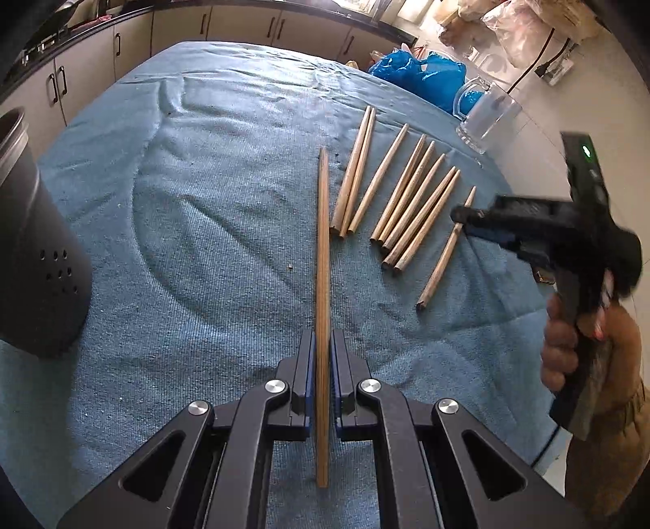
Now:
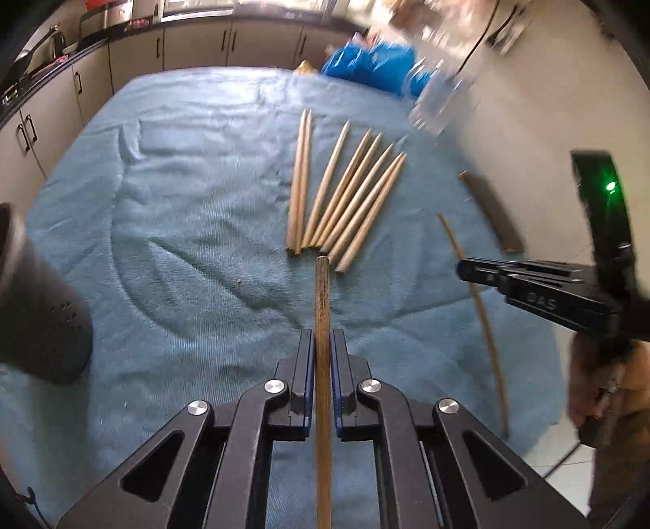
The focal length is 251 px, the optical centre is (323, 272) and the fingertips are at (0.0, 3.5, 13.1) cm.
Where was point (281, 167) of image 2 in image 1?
[341, 150]
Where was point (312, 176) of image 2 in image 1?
[368, 167]
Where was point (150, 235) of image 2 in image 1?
[185, 193]
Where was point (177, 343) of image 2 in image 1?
[201, 329]
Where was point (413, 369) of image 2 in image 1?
[461, 389]
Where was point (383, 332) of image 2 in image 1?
[437, 345]
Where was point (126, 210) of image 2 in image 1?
[158, 162]
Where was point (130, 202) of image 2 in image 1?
[164, 153]
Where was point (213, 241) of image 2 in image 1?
[262, 212]
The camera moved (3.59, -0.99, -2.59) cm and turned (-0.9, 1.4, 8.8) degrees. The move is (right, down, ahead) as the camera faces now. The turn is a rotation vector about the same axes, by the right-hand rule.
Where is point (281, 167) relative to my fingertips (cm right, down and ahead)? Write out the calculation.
Same point in image 1: (341, 150)
Lens distortion: too large to triangulate
Estimated depth ~ 23.8 cm
Right of the camera ~ -4.3 cm
Down from the camera ~ -10.8 cm
Offset = (right, down, depth) - fingertips = (-4.3, -10.8, 23.8) - (0.0, 3.5, 13.1) = (-4.3, -14.3, 10.7) cm
Between the fingers? no
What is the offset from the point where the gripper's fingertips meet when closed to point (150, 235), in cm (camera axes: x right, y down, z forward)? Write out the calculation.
Same point in image 1: (185, 193)
Lens distortion: significant, but it mostly cancels in the depth
Corrected for the turn = (185, 193) rotated by (0.9, -1.4, -8.8) degrees = (165, 210)
Parallax in y = 210 - 235 = -25 px
Pixels from centre = 210 - 272 = -62 px
Depth = (focal length * move down - pixels from centre * move ahead) / parallax = (251 * (-0.99) - (-62) * (-2.59)) / (-25) = (-248.49 - 160.58) / (-25) = -409.07 / (-25) = 16.4 cm
Right of the camera ~ -13.8 cm
Down from the camera ~ -2.9 cm
Offset = (right, down, depth) - fingertips = (-13.8, -2.9, 16.4) - (0.0, 3.5, 13.1) = (-13.8, -6.4, 3.3) cm
Between the fingers? no
